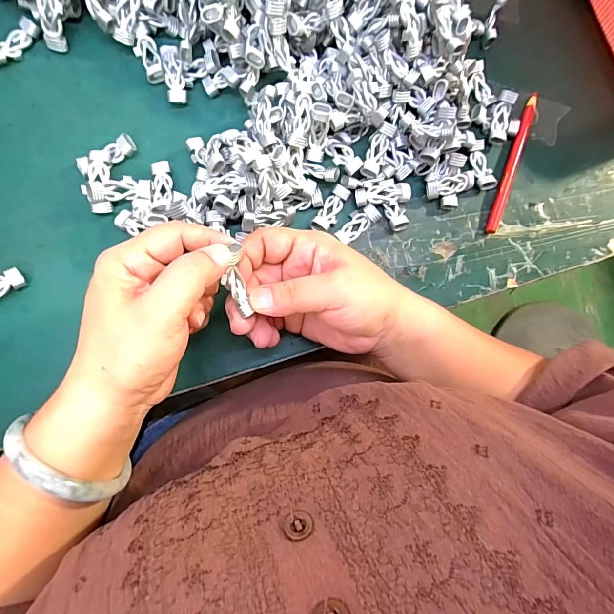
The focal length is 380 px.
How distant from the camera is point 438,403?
210mm

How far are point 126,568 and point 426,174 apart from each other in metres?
0.33

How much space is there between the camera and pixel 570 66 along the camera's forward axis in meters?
0.36

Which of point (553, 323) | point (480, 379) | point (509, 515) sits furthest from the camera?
point (553, 323)

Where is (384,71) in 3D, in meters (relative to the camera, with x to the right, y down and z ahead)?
(0.061, -0.184, 0.301)

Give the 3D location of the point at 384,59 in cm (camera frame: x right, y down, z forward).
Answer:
(6.0, -19.1, 29.6)

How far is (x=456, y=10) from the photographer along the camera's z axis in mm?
298

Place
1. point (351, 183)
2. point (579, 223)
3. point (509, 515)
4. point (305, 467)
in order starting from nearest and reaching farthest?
point (509, 515), point (305, 467), point (351, 183), point (579, 223)

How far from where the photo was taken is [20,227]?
0.947ft

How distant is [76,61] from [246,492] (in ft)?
1.14

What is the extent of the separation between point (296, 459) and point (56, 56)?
0.35 m

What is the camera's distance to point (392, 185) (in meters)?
0.32

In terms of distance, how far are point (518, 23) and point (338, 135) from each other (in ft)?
0.70

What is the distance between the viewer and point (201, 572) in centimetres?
15.2

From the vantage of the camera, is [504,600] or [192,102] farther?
[192,102]

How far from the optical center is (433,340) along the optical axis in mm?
258

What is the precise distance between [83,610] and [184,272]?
144mm

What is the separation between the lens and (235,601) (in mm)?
144

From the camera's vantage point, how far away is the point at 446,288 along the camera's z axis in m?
0.33

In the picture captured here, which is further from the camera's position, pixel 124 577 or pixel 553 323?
pixel 553 323

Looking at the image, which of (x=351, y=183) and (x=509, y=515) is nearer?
(x=509, y=515)

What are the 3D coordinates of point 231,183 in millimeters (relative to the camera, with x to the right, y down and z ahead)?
(-56, -92, 286)

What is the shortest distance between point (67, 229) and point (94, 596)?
243 mm
